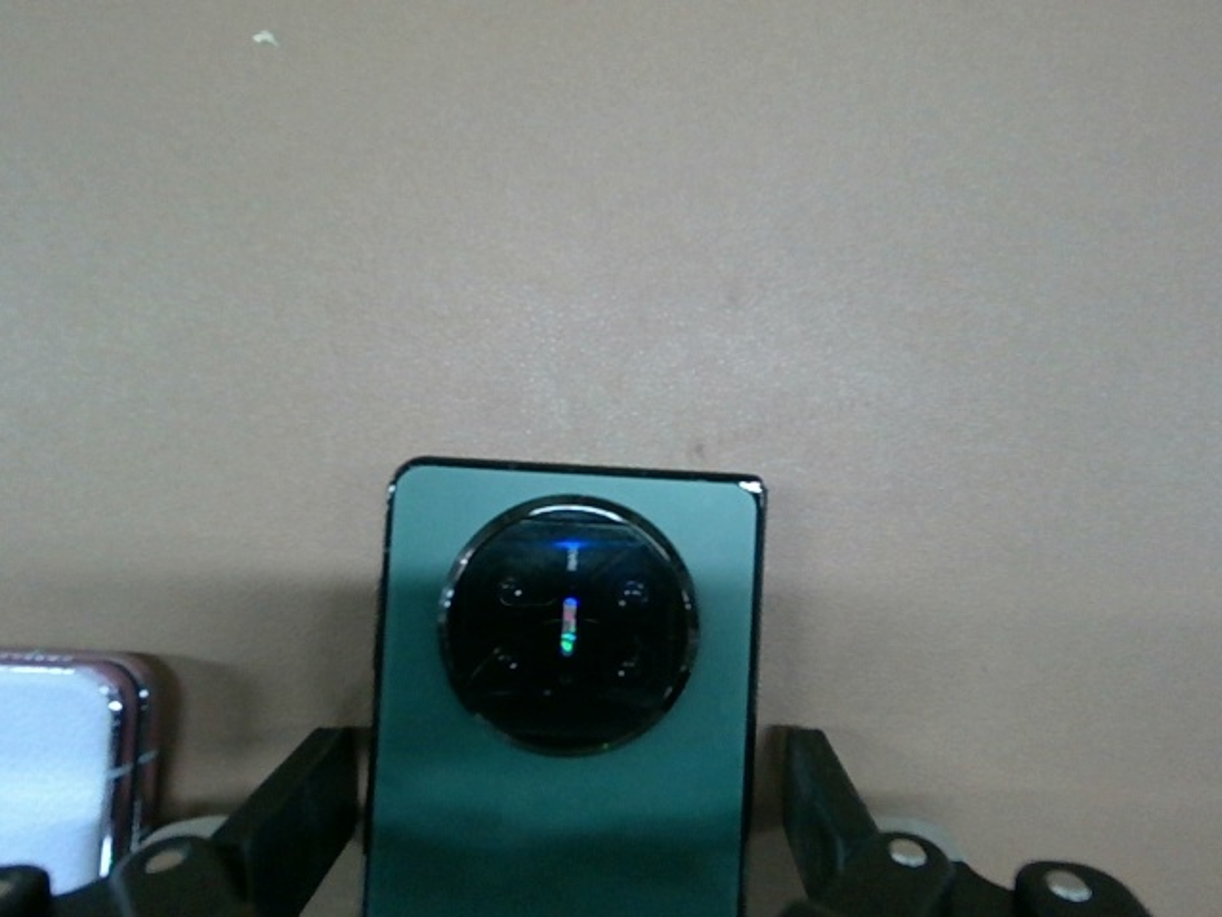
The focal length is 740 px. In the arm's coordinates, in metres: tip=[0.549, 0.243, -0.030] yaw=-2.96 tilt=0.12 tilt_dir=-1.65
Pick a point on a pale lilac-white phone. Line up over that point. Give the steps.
Pale lilac-white phone: pixel (63, 768)
Spot straight below the gripper: (570, 746)
Error right in the picture: about -0.084 m
Error up in the picture: about 0.011 m (measured in the arm's xy plane; from this camera angle, the point appears below the landing spot)
Picture right, in the arm's axes = (cos(yaw), sin(yaw)) = (cos(-2.96), sin(-2.96)) = (-0.984, -0.181)
Picture up, in the arm's axes = (-sin(yaw), cos(yaw)) = (0.181, -0.984)
Move = error right * picture right + error up * picture up = -0.084 * (-0.984, -0.181) + 0.011 * (0.181, -0.984) = (0.085, 0.004) m
New position = tip + move = (0.549, 0.243) + (0.085, 0.004) = (0.634, 0.247) m
Distance to move = sqrt(0.085^2 + 0.004^2) = 0.085 m
Lined up to begin with (within 0.02 m)? 0.085 >= 0.02, so no
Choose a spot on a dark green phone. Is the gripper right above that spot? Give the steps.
Dark green phone: pixel (566, 692)
Spot straight below the gripper: (570, 746)
Error right in the picture: about 0.001 m
Error up in the picture: about 0.020 m
Picture right, in the arm's axes = (cos(yaw), sin(yaw)) = (cos(-2.96), sin(-2.96)) = (-0.984, -0.181)
Picture up, in the arm's axes = (-sin(yaw), cos(yaw)) = (0.181, -0.984)
Move = error right * picture right + error up * picture up = 0.001 * (-0.984, -0.181) + 0.020 * (0.181, -0.984) = (0.003, -0.020) m
New position = tip + move = (0.549, 0.243) + (0.003, -0.020) = (0.552, 0.223) m
Distance to move = sqrt(0.003^2 + (-0.020)^2) = 0.02022 m
Lined up (within 0.02 m)? 0.02022 >= 0.02, so no
